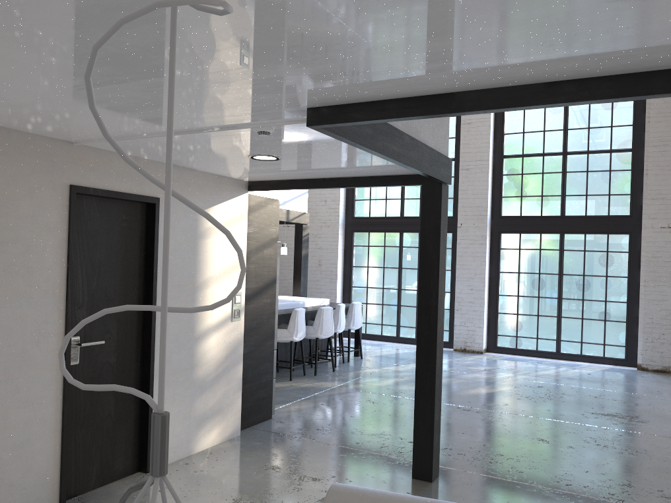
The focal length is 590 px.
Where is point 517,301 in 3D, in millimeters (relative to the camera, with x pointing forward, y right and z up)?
(10594, 3296, -916)

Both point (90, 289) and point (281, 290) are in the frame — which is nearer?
point (90, 289)

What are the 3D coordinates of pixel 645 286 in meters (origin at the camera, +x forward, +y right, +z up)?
(9.36, 4.96, -0.56)

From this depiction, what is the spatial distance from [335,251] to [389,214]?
1334mm

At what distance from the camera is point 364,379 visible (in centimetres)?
788

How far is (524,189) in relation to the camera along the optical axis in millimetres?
10605

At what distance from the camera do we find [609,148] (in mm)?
9965

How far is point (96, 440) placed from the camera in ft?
12.9

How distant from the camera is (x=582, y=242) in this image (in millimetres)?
10112

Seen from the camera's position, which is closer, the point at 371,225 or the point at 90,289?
the point at 90,289

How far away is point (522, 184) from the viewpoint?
418 inches

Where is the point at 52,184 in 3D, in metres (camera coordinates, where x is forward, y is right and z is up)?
(3.55, -1.71, 0.40)

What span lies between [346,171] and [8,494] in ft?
9.93

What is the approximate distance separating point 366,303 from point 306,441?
6957 mm

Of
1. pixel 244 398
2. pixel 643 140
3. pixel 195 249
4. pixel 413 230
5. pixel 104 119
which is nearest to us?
pixel 104 119

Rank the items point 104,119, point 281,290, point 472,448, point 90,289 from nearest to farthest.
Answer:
1. point 104,119
2. point 90,289
3. point 472,448
4. point 281,290

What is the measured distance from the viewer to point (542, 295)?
409 inches

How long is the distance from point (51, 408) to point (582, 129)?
9443 mm

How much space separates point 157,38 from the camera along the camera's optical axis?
1.86 m

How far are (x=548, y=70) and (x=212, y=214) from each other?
3.33 m

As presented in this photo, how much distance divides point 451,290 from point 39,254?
28.3 ft

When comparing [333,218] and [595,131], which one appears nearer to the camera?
[595,131]

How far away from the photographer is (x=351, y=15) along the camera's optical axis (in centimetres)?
164
